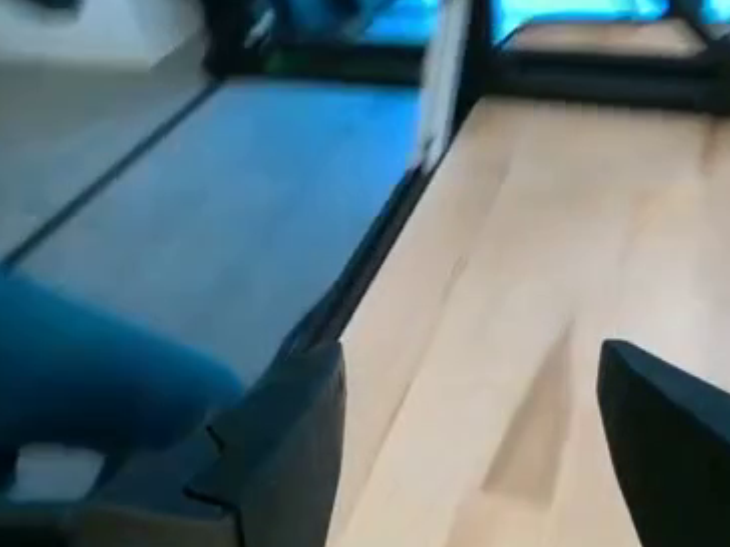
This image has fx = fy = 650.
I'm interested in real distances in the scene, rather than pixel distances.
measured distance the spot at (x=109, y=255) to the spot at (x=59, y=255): 0.5 ft.
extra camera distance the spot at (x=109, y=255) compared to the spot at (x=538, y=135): 3.8 ft.
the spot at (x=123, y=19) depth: 8.2 ft.
